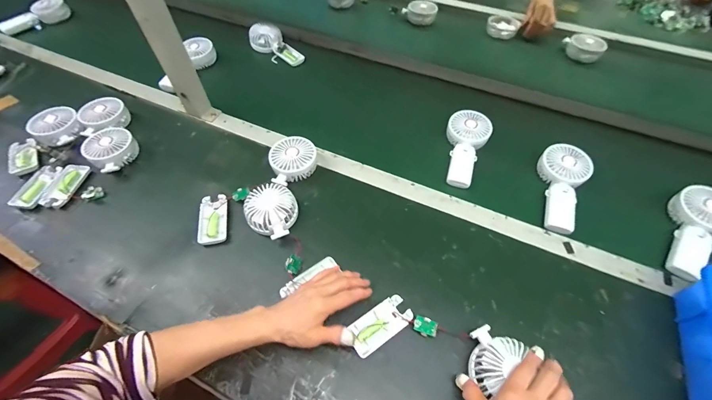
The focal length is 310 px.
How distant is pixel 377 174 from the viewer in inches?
24.25

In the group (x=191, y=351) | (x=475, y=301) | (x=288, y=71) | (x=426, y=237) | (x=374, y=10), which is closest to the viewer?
(x=191, y=351)

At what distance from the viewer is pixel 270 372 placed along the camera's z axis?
1.376 ft

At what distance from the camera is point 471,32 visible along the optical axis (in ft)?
3.230

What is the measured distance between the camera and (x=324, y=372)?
0.419m

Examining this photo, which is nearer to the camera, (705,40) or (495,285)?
(495,285)

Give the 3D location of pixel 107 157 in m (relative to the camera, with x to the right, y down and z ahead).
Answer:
(-0.463, -0.079, 0.584)

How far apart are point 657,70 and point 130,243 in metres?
1.366

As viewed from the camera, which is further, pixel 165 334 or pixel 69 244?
pixel 69 244

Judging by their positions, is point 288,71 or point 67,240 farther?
point 288,71

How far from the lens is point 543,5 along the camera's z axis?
88.4cm

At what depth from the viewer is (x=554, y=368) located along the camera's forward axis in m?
0.368

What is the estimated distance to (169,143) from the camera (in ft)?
2.169

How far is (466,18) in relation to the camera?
968 millimetres

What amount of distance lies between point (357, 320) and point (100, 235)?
0.453 m

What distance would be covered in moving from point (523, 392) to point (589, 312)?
0.208 meters

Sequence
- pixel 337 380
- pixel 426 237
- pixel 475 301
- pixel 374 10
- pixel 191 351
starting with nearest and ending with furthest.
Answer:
pixel 191 351 → pixel 337 380 → pixel 475 301 → pixel 426 237 → pixel 374 10

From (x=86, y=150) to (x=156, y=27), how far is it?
262 mm

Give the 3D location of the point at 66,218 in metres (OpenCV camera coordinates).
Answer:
(-0.505, 0.033, 0.547)

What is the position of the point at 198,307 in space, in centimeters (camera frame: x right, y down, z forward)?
(-23.6, 16.1, 46.9)

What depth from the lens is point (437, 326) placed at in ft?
1.437

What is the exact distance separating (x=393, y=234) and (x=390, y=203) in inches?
2.52

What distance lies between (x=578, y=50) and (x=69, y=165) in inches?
48.44
